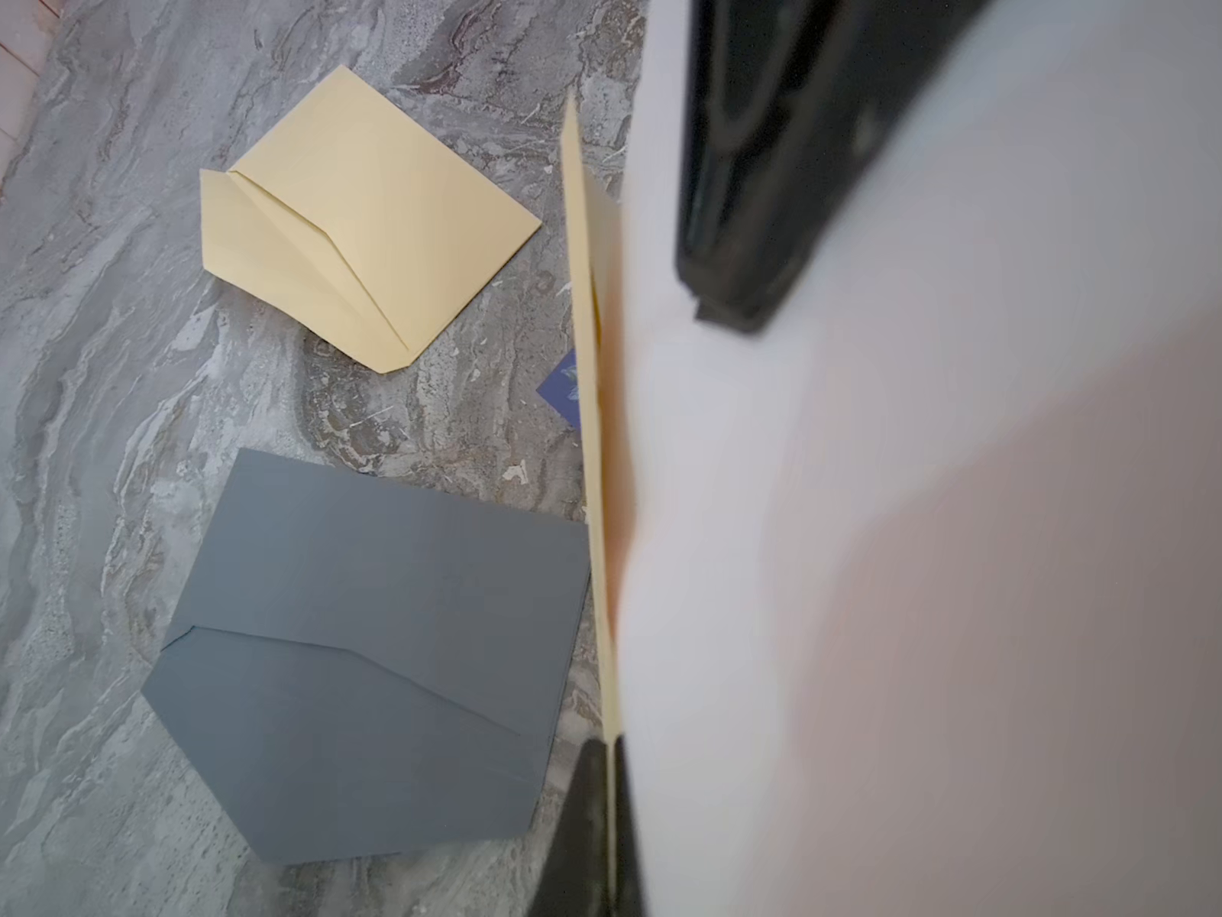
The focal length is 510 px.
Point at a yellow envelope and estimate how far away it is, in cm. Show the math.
Position in the image: (358, 227)
Edges: (282, 310), (425, 130)
Size in the image = sqrt((425 - 282)^2 + (310 - 130)^2) = 230 px
True size ≈ 14.5 cm
Depth = focal length * true size / size in the image = 510 * 14.5 / 230 = 32.2 cm
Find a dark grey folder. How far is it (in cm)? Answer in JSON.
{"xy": [353, 689], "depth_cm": 24.7}
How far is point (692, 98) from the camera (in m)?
0.061
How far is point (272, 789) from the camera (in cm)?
24.2
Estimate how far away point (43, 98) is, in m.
0.419
